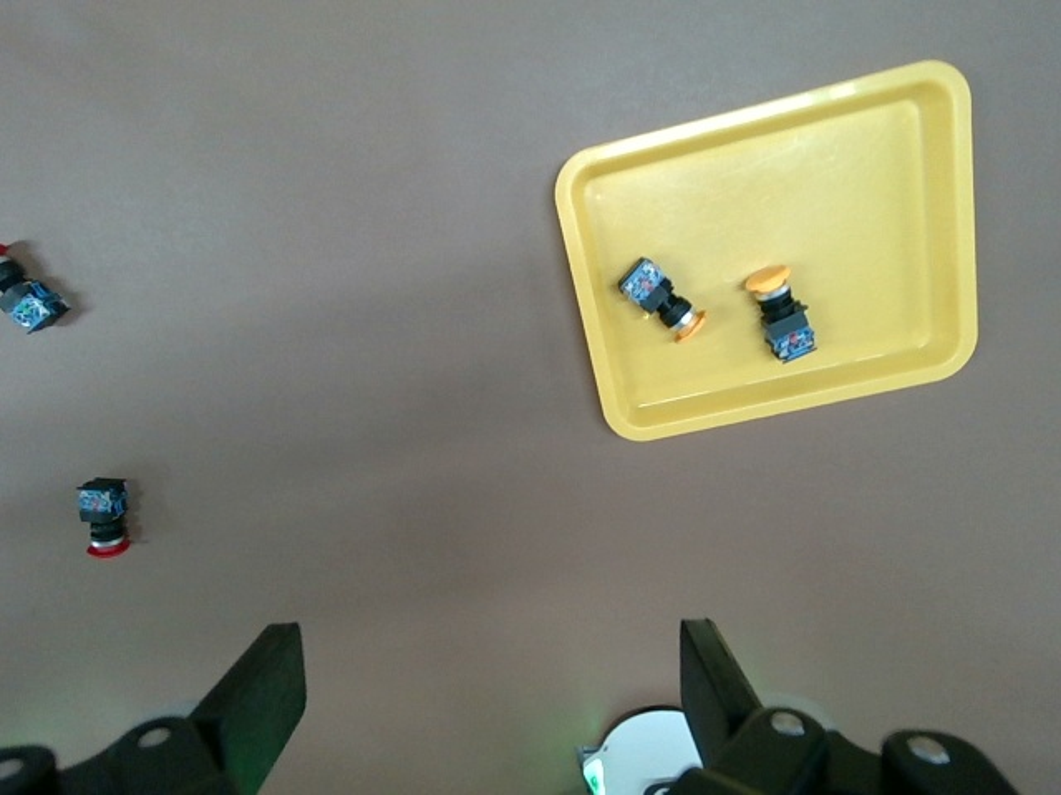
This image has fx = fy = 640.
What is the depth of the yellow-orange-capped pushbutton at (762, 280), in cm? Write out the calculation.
Physical size ≈ 3.8 cm
Opposite edges: (744, 285), (789, 274)
Size in the image = √((789 - 744)² + (285 - 274)²) = 46 px
Distance from the camera = focal length × physical size / size in the image = 640 × 3.8 / 46 = 52.9 cm
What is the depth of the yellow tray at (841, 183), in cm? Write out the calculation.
Physical size ≈ 33.5 cm
Opposite edges: (577, 299), (972, 211)
Size in the image = √((972 - 577)² + (299 - 211)²) = 405 px
Distance from the camera = focal length × physical size / size in the image = 640 × 33.5 / 405 = 52.9 cm
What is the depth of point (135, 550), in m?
0.697
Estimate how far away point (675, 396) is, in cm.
61.5
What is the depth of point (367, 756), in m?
0.778
